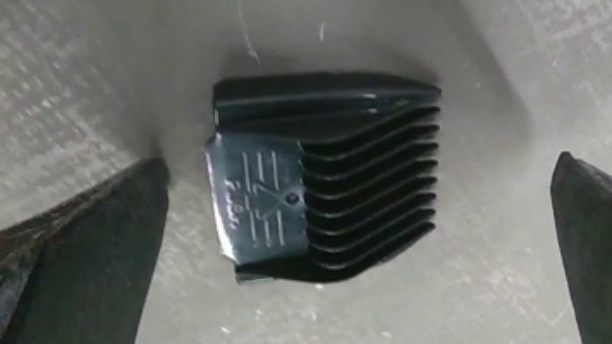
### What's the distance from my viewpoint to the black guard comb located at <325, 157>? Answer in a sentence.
Looking through the camera, the black guard comb located at <325, 157> is about 5.4in away.

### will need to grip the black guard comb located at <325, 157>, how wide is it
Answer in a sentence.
A grasp on the black guard comb located at <325, 157> requires a jaw opening of about 2.1in.

